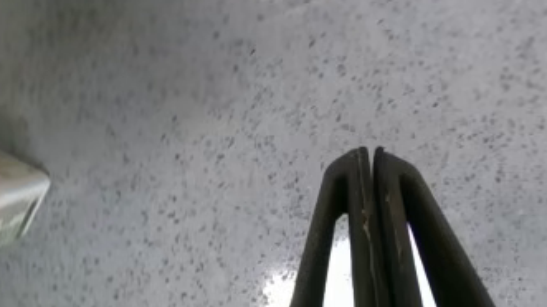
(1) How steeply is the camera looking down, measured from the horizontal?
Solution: 86°
